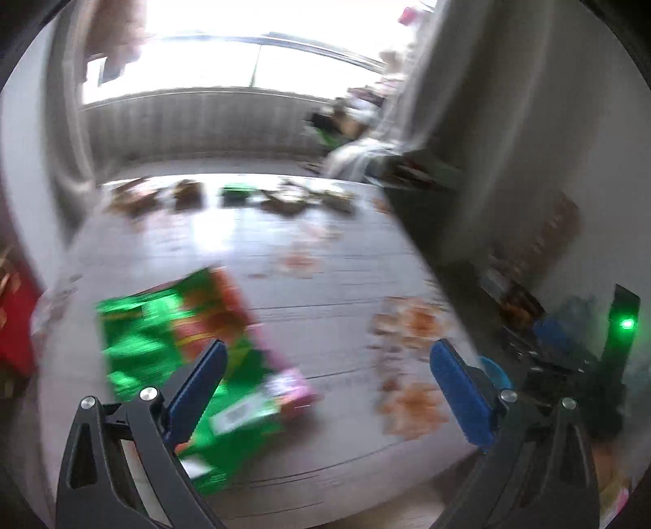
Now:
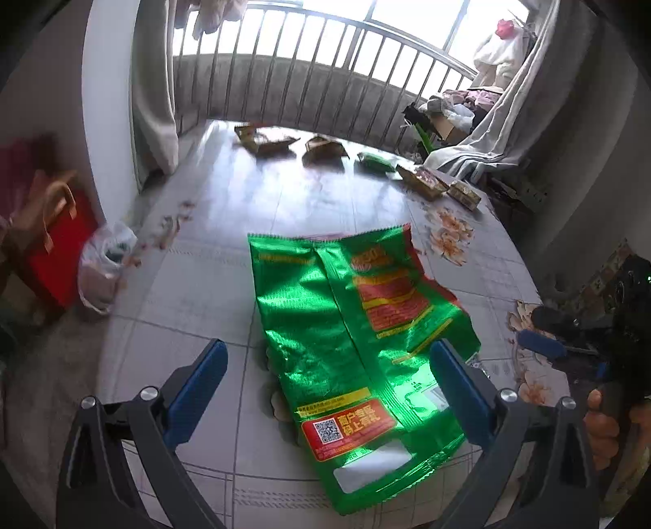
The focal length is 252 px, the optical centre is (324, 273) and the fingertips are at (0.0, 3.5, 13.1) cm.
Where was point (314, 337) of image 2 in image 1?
[143, 374]
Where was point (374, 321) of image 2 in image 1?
[187, 355]
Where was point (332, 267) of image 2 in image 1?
[155, 315]
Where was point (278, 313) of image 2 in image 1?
[118, 359]
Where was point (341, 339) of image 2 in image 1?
[162, 373]
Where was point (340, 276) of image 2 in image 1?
[160, 322]
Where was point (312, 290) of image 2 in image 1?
[144, 336]
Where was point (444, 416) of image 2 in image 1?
[233, 437]
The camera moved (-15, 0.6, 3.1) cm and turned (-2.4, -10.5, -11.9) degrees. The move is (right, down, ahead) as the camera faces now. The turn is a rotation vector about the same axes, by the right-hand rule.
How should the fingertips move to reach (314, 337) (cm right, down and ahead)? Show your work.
Same point in image 1: (143, 374)
Lens distortion: too large to triangulate
Estimated depth ≈ 18.8 cm
Right of the camera = (x - centre x) · depth / focal length = (314 - 324) · 18.8 / 252 = -0.7 cm
Down from the camera = (y - centre y) · depth / focal length = (337 - 273) · 18.8 / 252 = 4.8 cm
From the fingertips = (right, down, depth) - fingertips = (-0.7, 4.8, 18.8) - (0.0, 3.5, 13.1) = (-0.7, 1.3, 5.7) cm
Between the fingers? no
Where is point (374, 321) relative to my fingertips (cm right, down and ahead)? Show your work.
Same point in image 1: (187, 355)
Lens distortion: too large to triangulate
Estimated depth ≈ 21.0 cm
Right of the camera ≈ 4.3 cm
Down from the camera ≈ 4.1 cm
From the fingertips = (right, down, depth) - fingertips = (4.3, 4.1, 21.0) - (0.0, 3.5, 13.1) = (4.3, 0.6, 7.9) cm
Between the fingers? no
